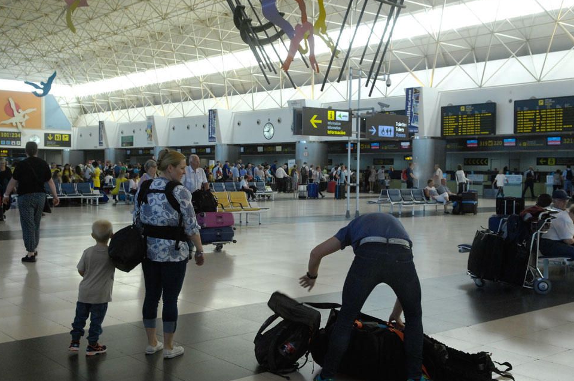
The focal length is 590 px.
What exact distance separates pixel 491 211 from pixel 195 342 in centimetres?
1820

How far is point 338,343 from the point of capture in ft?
12.9

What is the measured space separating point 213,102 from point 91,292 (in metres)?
40.4

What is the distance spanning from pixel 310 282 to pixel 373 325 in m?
0.69

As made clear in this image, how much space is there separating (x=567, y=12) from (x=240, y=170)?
1668cm

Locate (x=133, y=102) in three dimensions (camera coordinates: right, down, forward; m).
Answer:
(-13.56, -7.77, 51.99)

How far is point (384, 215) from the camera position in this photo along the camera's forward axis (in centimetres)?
409

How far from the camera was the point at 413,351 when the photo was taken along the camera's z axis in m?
3.98

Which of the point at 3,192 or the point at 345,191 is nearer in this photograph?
the point at 3,192

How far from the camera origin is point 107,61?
45917 millimetres

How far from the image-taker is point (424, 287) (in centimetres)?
761

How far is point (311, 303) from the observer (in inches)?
177

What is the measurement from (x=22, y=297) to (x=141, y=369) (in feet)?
9.81

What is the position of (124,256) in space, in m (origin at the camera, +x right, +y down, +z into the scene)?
(-1.23, 0.49, 4.42)

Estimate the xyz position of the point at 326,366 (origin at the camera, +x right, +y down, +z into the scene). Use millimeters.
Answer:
(266, 1200, 4012)

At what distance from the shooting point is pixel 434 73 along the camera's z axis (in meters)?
31.8

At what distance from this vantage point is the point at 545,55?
27060mm

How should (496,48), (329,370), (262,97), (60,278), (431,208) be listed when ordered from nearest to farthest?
(329,370), (60,278), (431,208), (496,48), (262,97)

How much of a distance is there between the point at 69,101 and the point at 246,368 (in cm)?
5676

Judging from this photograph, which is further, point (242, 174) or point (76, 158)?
point (76, 158)

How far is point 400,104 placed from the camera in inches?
1242

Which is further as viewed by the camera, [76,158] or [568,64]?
[76,158]

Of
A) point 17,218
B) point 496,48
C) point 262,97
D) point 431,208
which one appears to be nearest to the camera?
point 17,218
